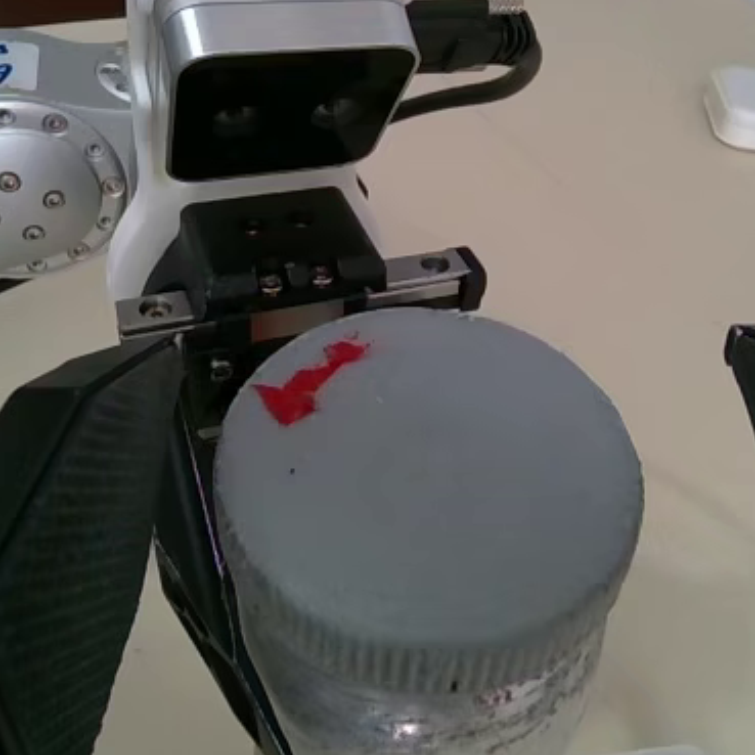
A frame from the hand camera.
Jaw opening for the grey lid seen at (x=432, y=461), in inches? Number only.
1.8
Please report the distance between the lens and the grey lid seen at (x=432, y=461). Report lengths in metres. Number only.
0.091
